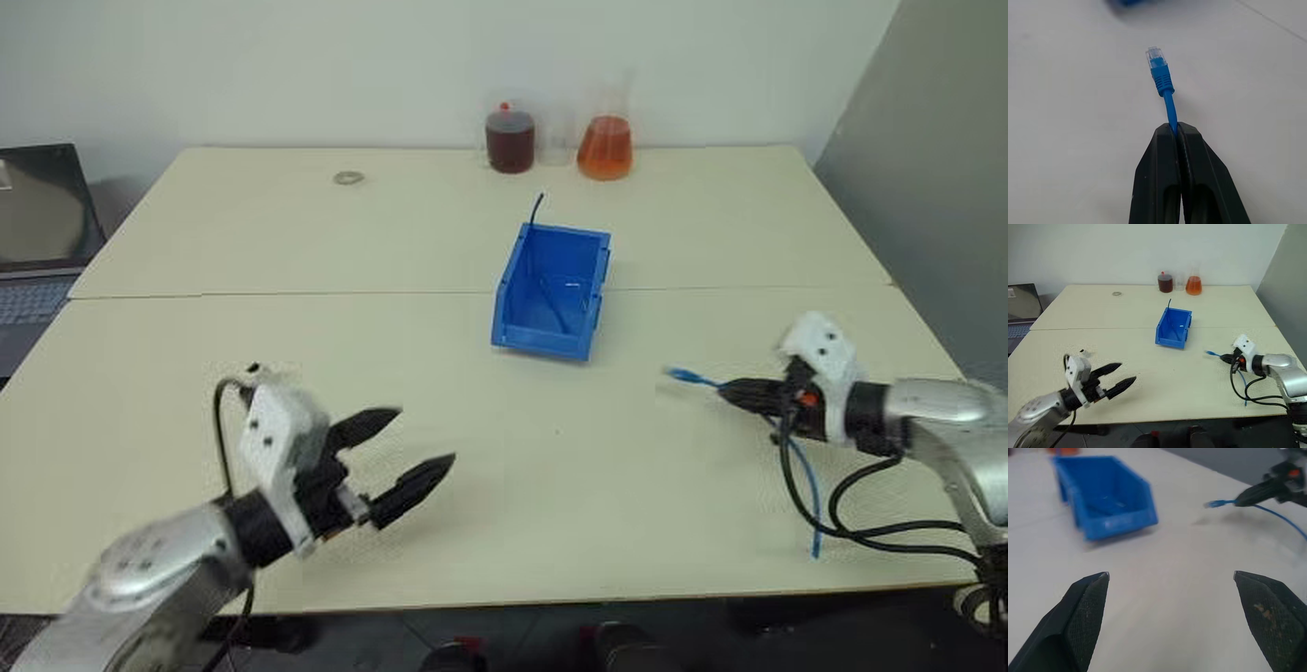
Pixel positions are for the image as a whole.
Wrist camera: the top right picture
camera distance difference the point at column 1162, row 67 vs the point at column 1162, row 139 (cm): 3.7
camera distance difference the point at column 1171, row 87 vs the point at column 1187, row 167 (cm): 4.2
camera distance difference the point at column 1186, row 124 vs the point at column 1169, row 160 (cm): 2.4
the point at column 1171, row 134 range from camera (cm): 7.9
